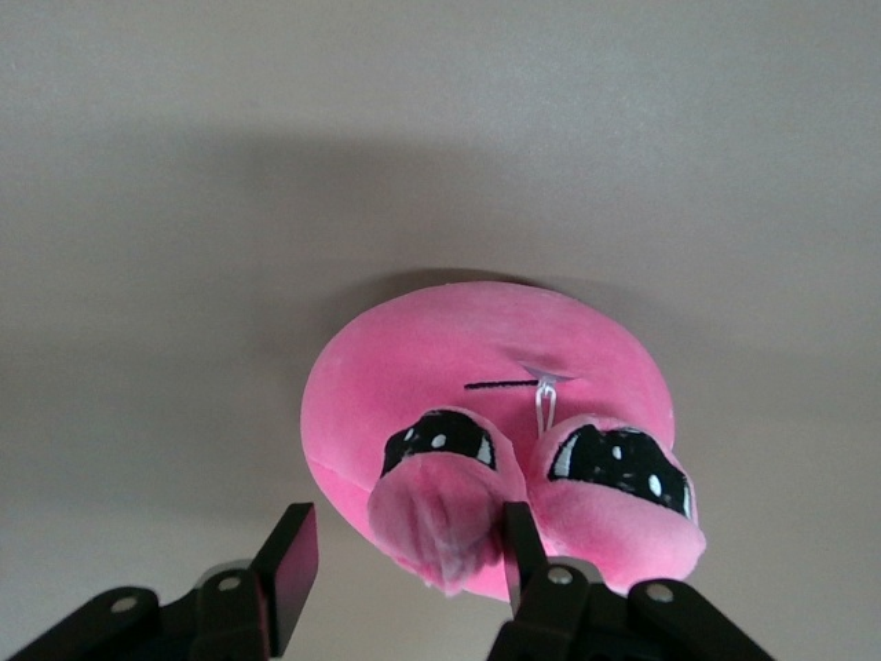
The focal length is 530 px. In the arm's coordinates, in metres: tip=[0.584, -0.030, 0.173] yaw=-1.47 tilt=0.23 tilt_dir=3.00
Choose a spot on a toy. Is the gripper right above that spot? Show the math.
Toy: pixel (445, 434)
Going straight down, the gripper lands at: (408, 526)
Error right in the image ≈ 0.011 m
Error up in the image ≈ 0.017 m
Image right, in the arm's axes = (cos(yaw), sin(yaw)) = (cos(-1.47), sin(-1.47)) = (0.101, -0.995)
Image up, in the arm's axes = (-sin(yaw), cos(yaw)) = (0.995, 0.101)
Move = error right × image right + error up × image up = 0.011 × (0.101, -0.995) + 0.017 × (0.995, 0.101) = (0.018, -0.009) m
Target = tip + move = (0.584, -0.030) + (0.018, -0.009) = (0.602, -0.039) m
Length of the move = √(0.018² + (-0.009)²) = 0.02012 m
Lined up (within 0.02 m)? 0.02012 ≥ 0.02, so no
